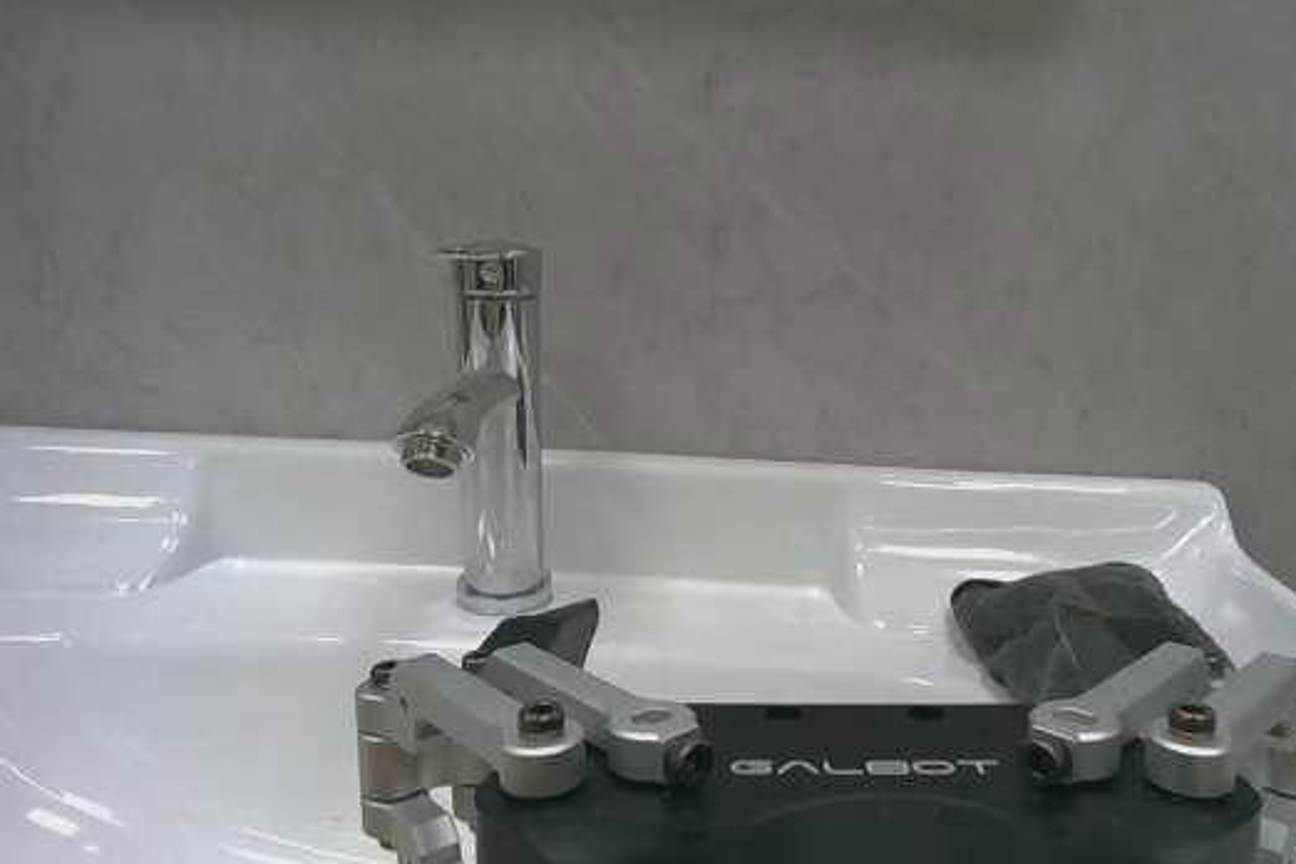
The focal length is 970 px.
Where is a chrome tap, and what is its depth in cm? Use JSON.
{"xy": [443, 440], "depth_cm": 39.6}
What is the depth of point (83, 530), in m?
0.536
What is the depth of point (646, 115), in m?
0.549
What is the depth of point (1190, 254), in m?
0.565
